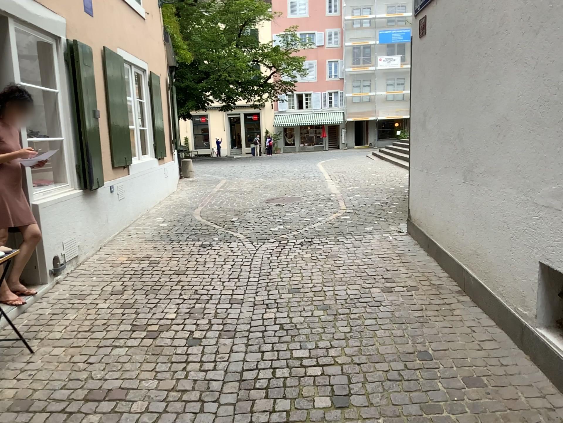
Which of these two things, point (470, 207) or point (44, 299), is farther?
point (44, 299)

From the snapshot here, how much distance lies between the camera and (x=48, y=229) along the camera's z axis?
14.2 ft

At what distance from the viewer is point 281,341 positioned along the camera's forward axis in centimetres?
306

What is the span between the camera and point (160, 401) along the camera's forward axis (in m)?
2.48

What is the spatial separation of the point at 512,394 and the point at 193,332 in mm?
1984

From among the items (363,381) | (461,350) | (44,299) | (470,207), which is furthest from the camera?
(44,299)

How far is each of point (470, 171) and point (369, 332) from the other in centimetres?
134

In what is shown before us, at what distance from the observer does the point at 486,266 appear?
10.2 ft

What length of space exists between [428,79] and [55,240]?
3.80 m

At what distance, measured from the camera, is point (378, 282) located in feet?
13.1

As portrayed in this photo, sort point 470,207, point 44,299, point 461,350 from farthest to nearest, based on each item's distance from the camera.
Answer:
point 44,299, point 470,207, point 461,350

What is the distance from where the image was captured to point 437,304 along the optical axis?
11.3ft

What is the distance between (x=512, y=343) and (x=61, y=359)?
2.74 metres

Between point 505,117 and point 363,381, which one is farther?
point 505,117

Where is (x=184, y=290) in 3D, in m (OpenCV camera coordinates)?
(-0.80, 0.68, 4.06)

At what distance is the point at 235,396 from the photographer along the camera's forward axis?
249cm

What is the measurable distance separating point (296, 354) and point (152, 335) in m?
1.05

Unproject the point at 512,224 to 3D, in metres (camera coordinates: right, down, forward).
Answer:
(1.38, 0.08, 2.74)

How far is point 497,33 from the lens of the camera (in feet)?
9.43

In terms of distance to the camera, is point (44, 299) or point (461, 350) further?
point (44, 299)

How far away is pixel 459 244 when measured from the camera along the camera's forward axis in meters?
3.60

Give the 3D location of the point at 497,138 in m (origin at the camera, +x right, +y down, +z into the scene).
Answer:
(1.36, -0.45, 2.90)

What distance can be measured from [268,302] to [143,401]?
4.75 feet
